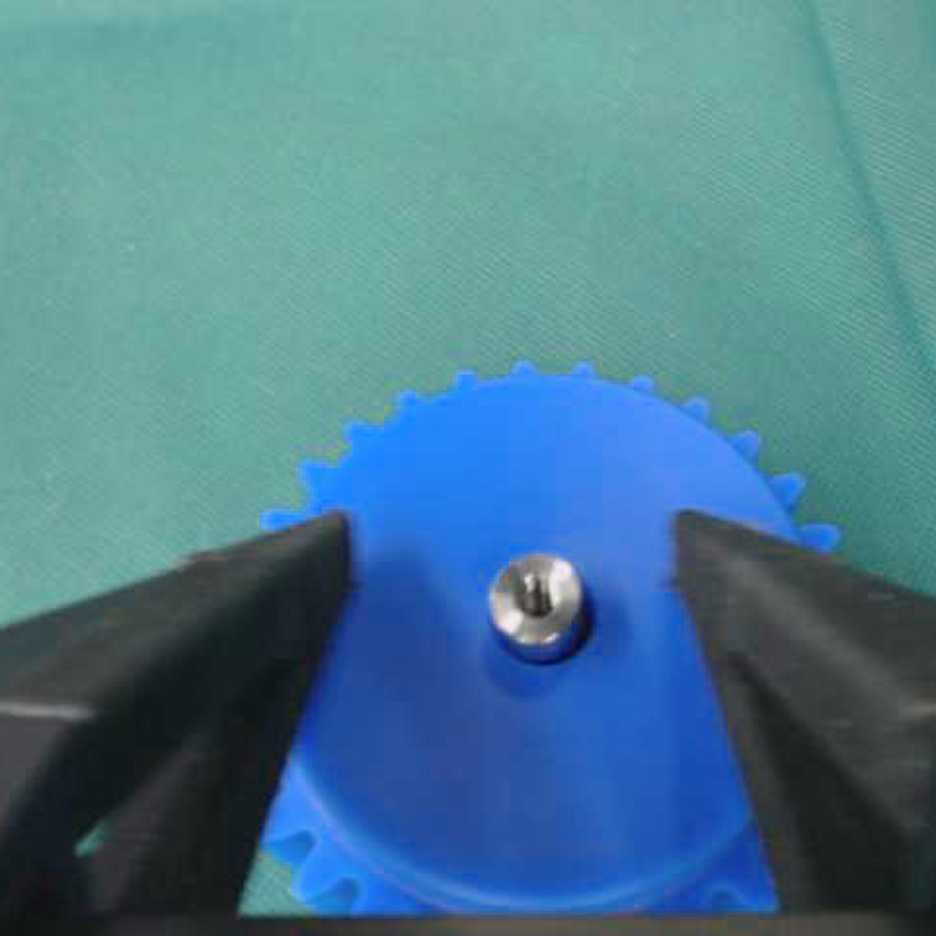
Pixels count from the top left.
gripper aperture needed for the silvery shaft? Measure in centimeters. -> Just about 1.1 cm.
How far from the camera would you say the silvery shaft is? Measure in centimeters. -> Roughly 15.0 cm from the viewpoint.
